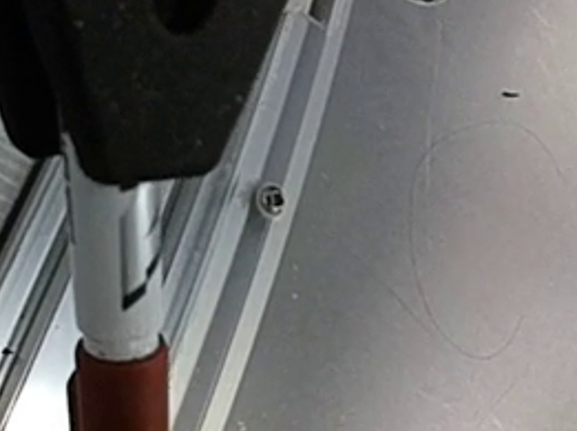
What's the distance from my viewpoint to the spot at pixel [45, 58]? Around 6cm.
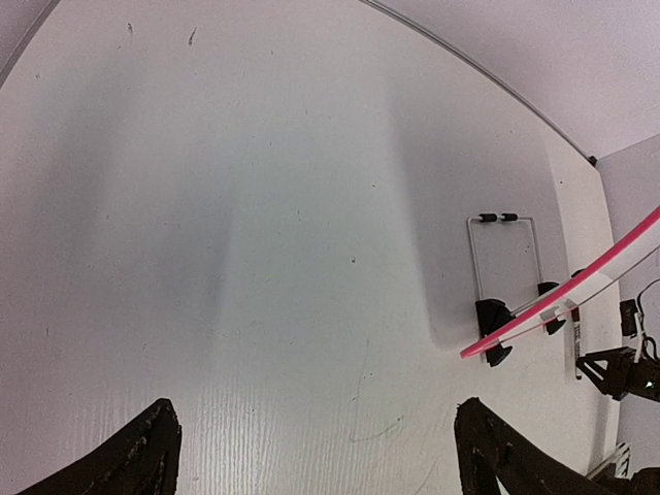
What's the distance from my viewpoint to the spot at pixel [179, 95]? Around 27cm.
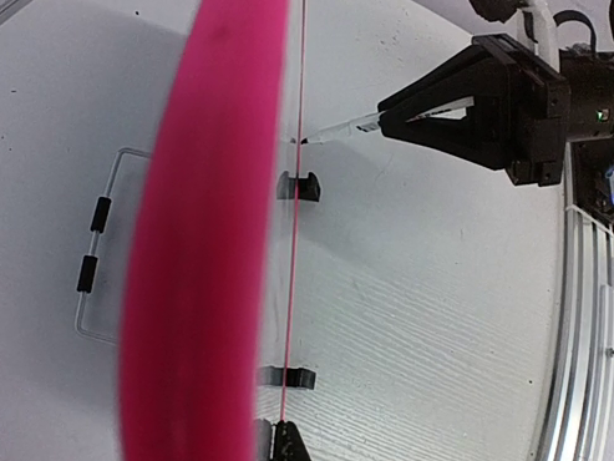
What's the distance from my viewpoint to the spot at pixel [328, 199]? Around 37cm.
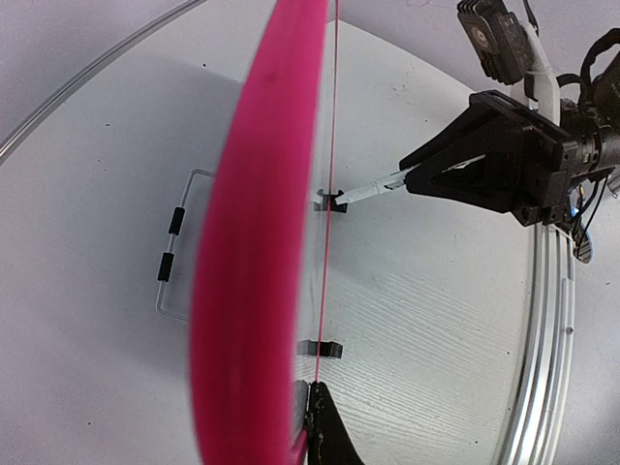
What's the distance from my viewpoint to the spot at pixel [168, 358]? Around 26cm.
